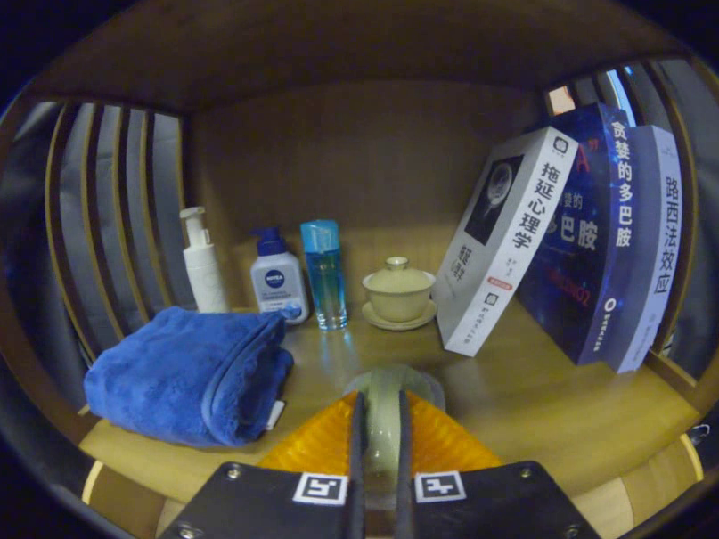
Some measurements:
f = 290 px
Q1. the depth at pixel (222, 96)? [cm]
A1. Roughly 30.6 centimetres from the viewpoint.

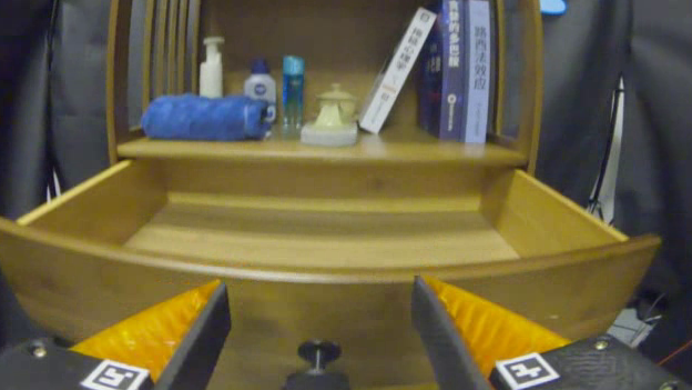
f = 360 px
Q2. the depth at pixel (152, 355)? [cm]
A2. Roughly 8.6 centimetres from the viewpoint.

